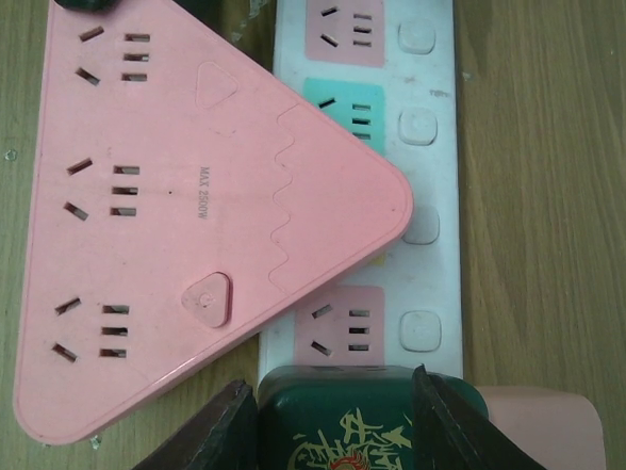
The socket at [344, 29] is the destination. Which way should the pink charger be pushed: left or right?
[A] left [B] right
B
Down or up in the picture: which way must the socket go to end up at the pink charger?
[A] up [B] down
B
